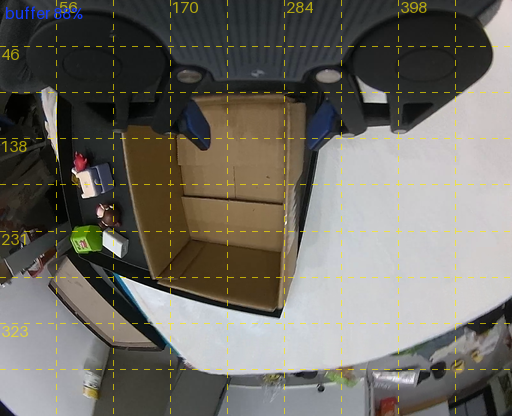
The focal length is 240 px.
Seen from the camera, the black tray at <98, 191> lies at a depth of 11 inches.
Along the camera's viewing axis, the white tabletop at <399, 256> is 11 inches out.
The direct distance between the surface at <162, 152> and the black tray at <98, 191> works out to 6 inches.
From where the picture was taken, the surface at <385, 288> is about 12 inches away.
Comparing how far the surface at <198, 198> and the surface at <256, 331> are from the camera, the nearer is the surface at <198, 198>.
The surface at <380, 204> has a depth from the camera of 10 inches.
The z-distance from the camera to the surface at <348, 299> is 13 inches.
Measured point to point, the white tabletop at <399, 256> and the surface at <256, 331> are 11 inches apart.
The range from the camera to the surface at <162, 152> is 9 inches.
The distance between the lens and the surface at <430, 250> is 11 inches.
